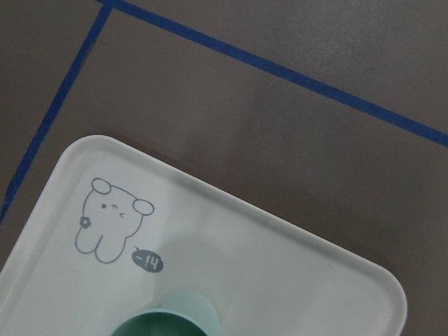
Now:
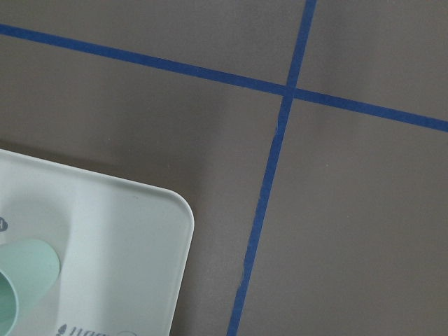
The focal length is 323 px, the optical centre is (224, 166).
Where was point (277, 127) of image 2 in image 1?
out of view
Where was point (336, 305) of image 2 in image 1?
out of view
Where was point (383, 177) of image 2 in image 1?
out of view
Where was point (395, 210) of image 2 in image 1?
out of view
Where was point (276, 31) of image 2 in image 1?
out of view
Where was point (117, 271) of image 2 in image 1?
out of view
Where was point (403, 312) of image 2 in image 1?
out of view
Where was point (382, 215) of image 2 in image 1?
out of view
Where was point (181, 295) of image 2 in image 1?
out of view
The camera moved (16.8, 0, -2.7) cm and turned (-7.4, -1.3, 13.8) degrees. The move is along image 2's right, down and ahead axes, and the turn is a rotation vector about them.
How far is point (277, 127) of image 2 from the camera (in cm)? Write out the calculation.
Same point in image 1: out of view, so can't triangulate
Estimated depth ~ 32.0 cm
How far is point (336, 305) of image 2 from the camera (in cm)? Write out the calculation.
Same point in image 1: out of view, so can't triangulate
Estimated depth ~ 33.1 cm
